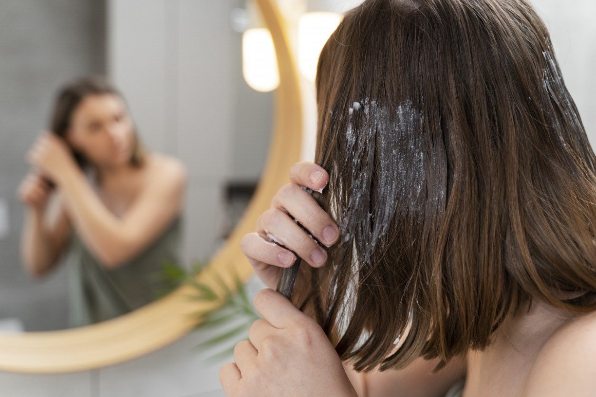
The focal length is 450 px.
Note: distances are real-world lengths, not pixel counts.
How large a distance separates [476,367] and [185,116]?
23.8 inches

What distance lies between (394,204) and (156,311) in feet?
1.96

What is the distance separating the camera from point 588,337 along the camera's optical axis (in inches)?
13.3

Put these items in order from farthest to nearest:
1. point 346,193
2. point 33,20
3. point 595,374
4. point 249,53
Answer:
1. point 249,53
2. point 33,20
3. point 346,193
4. point 595,374

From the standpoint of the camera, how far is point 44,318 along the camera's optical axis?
0.73 meters

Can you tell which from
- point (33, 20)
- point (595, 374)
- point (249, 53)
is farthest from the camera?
point (249, 53)

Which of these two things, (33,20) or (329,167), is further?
(33,20)

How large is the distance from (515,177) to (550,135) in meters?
0.05

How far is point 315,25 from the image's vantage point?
904 mm

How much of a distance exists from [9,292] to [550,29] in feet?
4.37

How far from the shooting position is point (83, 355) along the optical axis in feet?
2.51

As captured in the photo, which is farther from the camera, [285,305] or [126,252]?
[126,252]

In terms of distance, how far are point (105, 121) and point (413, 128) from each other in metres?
0.57

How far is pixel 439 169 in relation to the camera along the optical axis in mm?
371

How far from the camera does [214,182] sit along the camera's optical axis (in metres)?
0.86

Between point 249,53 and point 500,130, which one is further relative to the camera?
point 249,53

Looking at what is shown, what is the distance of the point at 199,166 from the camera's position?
2.74 ft

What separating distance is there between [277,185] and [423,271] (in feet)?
1.82

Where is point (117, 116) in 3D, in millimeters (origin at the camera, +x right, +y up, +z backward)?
(-304, 139, -757)

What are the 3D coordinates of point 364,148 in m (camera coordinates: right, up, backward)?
(0.06, 0.04, -0.39)

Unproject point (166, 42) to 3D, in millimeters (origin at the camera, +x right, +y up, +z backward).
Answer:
(-227, 270, -778)

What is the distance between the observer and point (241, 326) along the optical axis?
2.90 feet

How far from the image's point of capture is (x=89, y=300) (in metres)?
0.77
